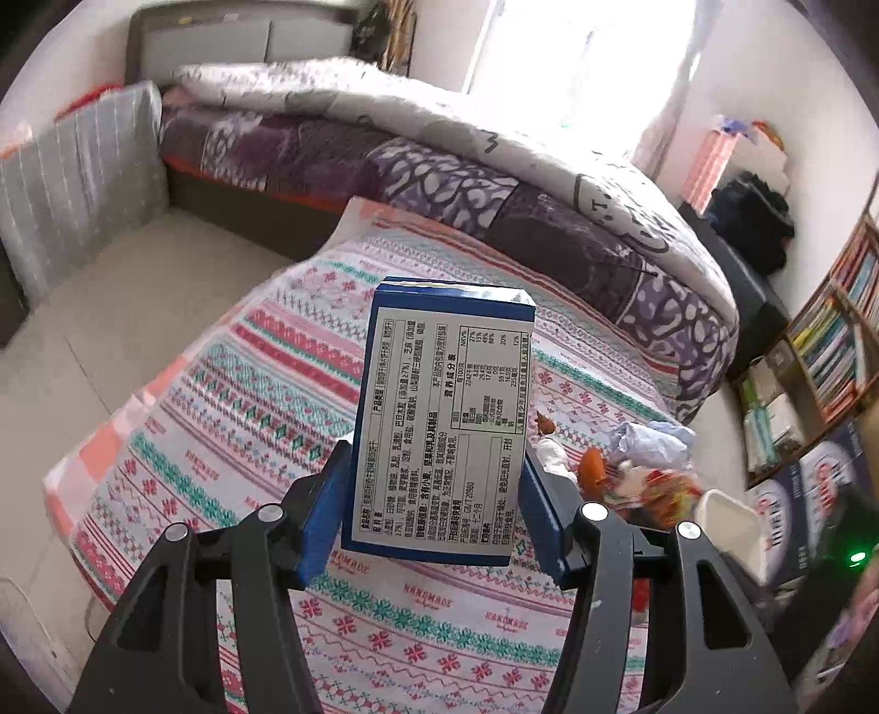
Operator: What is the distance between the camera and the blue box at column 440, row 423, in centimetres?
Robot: 10 centimetres
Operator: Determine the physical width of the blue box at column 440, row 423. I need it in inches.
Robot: 2 inches
